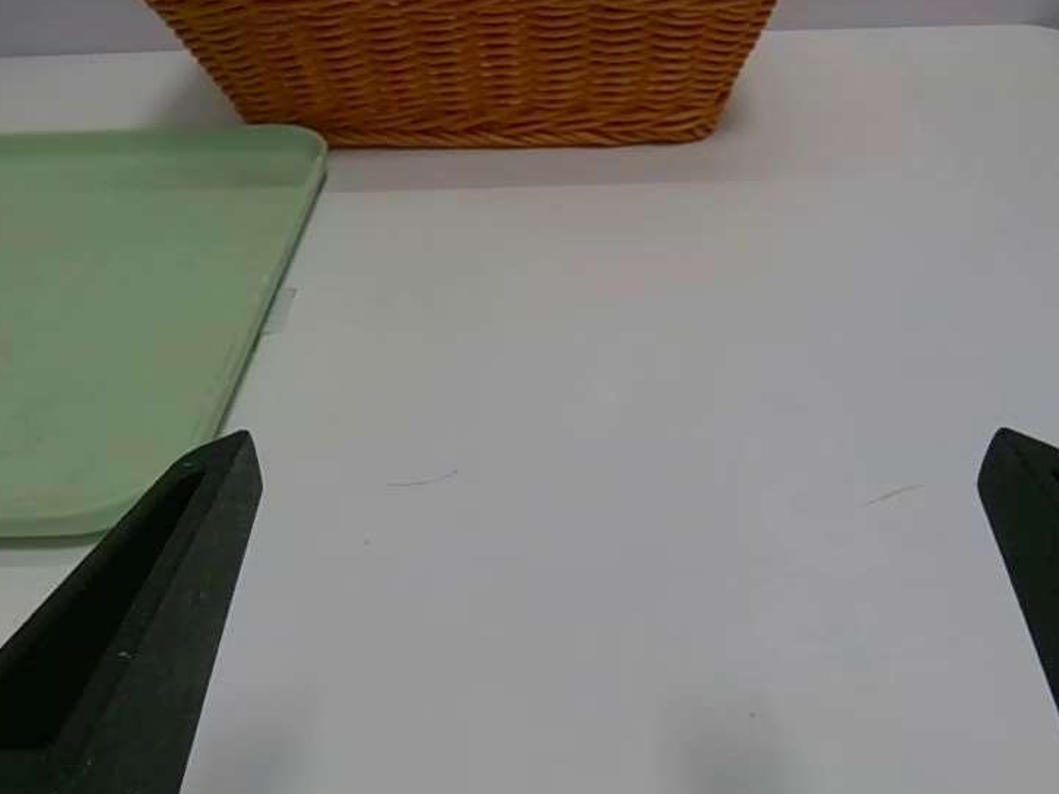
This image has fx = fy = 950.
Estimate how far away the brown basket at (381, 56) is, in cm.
41.9
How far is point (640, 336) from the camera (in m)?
0.33
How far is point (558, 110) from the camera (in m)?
0.43
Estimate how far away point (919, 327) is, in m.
0.33
